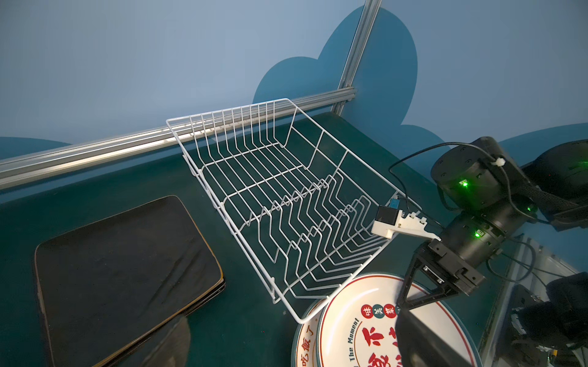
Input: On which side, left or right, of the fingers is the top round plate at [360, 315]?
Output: Right.
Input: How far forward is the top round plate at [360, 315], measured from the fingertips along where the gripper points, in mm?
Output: 137 mm.
